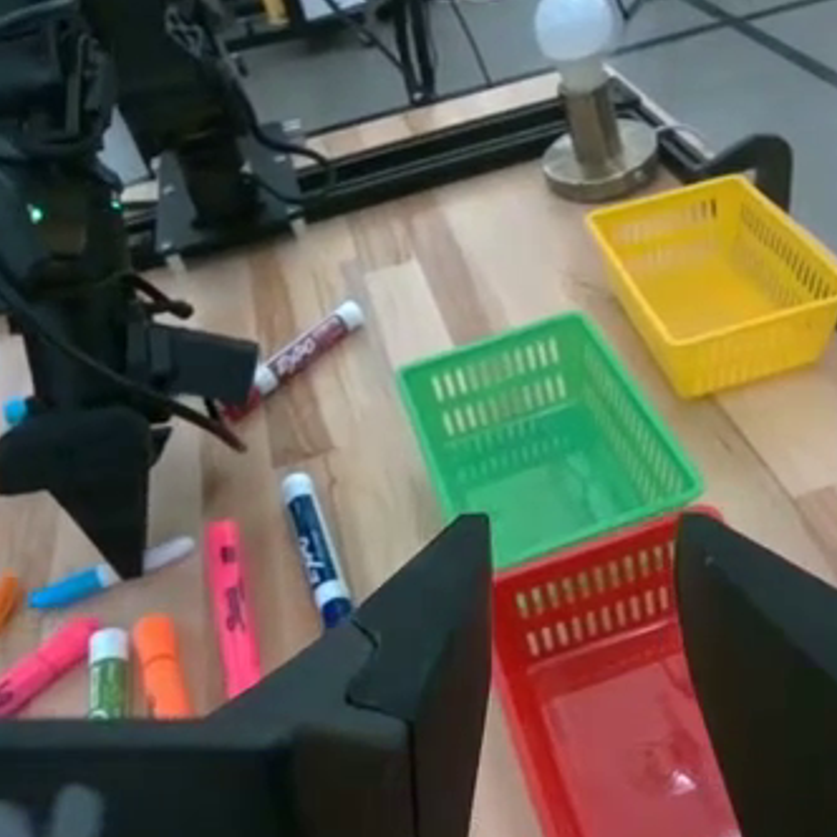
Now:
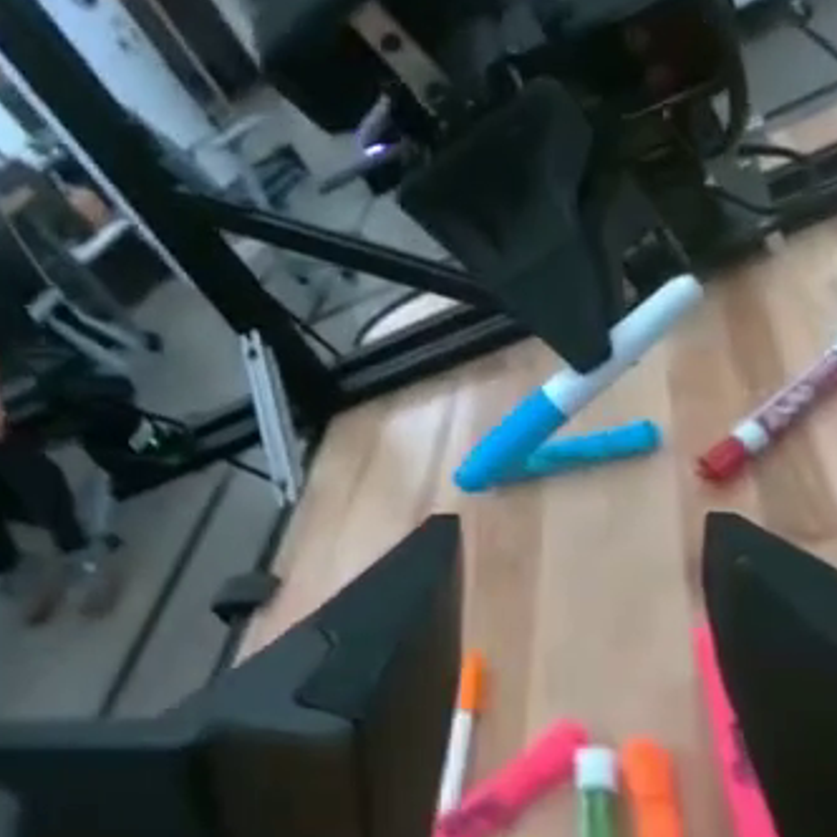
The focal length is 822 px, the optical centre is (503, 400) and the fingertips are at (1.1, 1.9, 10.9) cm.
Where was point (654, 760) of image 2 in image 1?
[162, 629]
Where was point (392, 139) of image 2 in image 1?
out of view
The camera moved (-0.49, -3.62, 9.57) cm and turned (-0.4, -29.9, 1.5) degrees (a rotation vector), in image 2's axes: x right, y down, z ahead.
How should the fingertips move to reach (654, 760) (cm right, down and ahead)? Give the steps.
In image 1: (162, 629)
Lens distortion: small
With the camera's turn undone = (162, 629) rotated by (0.4, 29.9, -1.5) degrees = (615, 610)
Parallax in y = 610 - 760 = -150 px
Pixels from centre = 610 - 400 = 210 px
Depth = (focal length * move down - pixels from centre * move ahead) / parallax = (822 * (-3.62) - 210 * 9.57) / (-150) = (-2975.64 - 2009.7) / (-150) = -4985.34 / (-150) = 33.2 cm
Right of the camera = (x - centre x) * depth / focal length = (654 - 503) * 33.2 / 822 = 6.1 cm
Down from the camera = (y - centre y) * depth / focal length = (760 - 400) * 33.2 / 822 = 14.5 cm
From the fingertips = (right, down, depth) - fingertips = (6.1, 14.5, 33.2) - (1.1, 1.9, 10.9) = (5.0, 12.6, 22.3) cm
Between the fingers? no
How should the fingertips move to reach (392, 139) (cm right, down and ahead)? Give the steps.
In image 1: out of view, so can't triangulate
Depth by eye ≈ 25.1 cm
Right of the camera = (x - centre x) * depth / focal length = (392 - 503) * 25.1 / 822 = -3.4 cm
Down from the camera = (y - centre y) * depth / focal length = (139 - 400) * 25.1 / 822 = -8.0 cm
From the fingertips = (right, down, depth) - fingertips = (-3.4, -8.0, 25.1) - (1.1, 1.9, 10.9) = (-4.5, -9.9, 14.2) cm
Between the fingers? no
